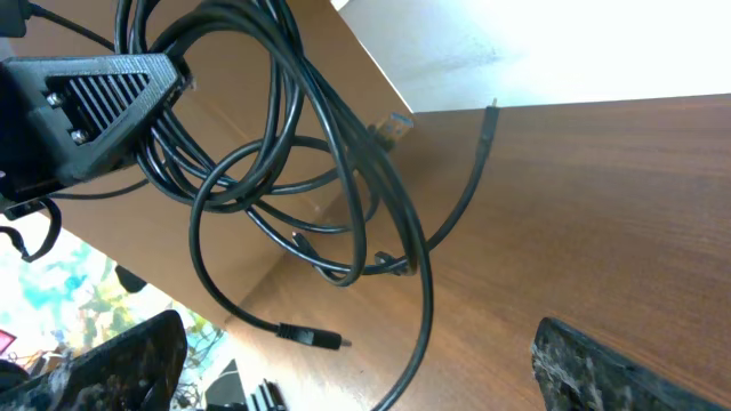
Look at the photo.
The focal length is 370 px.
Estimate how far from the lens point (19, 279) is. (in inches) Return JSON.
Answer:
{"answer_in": 81.8}
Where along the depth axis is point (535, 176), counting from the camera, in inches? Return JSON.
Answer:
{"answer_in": 24.3}
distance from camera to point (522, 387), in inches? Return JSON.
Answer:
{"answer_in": 15.9}
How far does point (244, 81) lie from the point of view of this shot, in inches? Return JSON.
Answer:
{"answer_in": 35.1}
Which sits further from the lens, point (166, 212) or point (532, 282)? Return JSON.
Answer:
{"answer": "point (166, 212)"}
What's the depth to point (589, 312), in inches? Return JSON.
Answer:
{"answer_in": 16.3}
